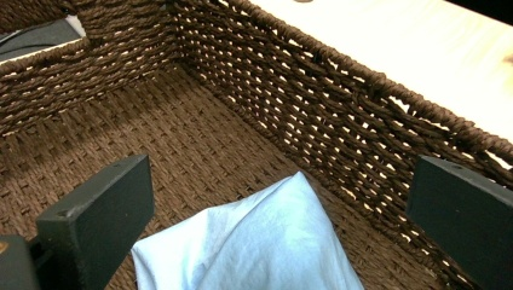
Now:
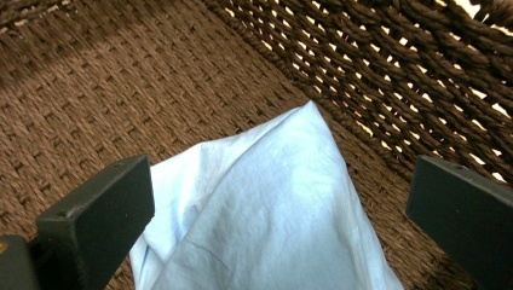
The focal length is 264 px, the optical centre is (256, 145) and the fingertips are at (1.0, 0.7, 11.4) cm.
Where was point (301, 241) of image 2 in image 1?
[294, 288]
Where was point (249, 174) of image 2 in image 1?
[250, 233]
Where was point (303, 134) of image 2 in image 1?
[293, 199]
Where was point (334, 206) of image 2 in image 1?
[321, 258]
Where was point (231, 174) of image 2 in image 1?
[235, 234]
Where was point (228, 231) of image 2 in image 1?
[232, 283]
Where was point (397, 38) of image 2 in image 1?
[360, 123]
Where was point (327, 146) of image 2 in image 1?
[314, 209]
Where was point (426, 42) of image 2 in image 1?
[380, 127]
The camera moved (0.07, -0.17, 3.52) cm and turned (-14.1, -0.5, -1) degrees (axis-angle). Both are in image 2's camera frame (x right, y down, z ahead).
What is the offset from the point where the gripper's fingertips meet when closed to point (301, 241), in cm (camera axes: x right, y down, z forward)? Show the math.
In image 1: (294, 288)
Lens distortion: small
Corrected for the turn = (294, 288) rotated by (14.1, 0.5, 1) degrees = (291, 213)
Disparity in y = 213 - 241 = -28 px
Pixels from centre = 213 - 145 = 68 px
Depth = (focal length * move down - pixels from centre * move ahead) / disparity = (264 * (-0.17) - 68 * 3.52) / (-28) = (-44.88 - 239.36) / (-28) = -284.24 / (-28) = 10.2 cm
Right of the camera = (x - centre x) * depth / focal length = (301 - 256) * 10.2 / 264 = 1.7 cm
Down from the camera = (y - centre y) * depth / focal length = (241 - 145) * 10.2 / 264 = 3.7 cm
From the fingertips = (right, down, depth) - fingertips = (1.7, 3.7, 10.2) - (1.0, 0.7, 11.4) = (0.7, 3.0, -1.2) cm
Between the fingers? no
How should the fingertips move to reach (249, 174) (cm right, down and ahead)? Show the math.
In image 1: (250, 233)
Lens distortion: small
Corrected for the turn = (250, 233) rotated by (14.1, 0.5, 1) degrees = (252, 165)
Disparity in y = 165 - 174 = -9 px, too small to triangulate
Depth by eye ~ 13.6 cm
Right of the camera = (x - centre x) * depth / focal length = (249 - 256) * 13.6 / 264 = -0.4 cm
Down from the camera = (y - centre y) * depth / focal length = (174 - 145) * 13.6 / 264 = 1.5 cm
From the fingertips = (right, down, depth) - fingertips = (-0.4, 1.5, 13.6) - (1.0, 0.7, 11.4) = (-1.4, 0.8, 2.2) cm
Between the fingers? no
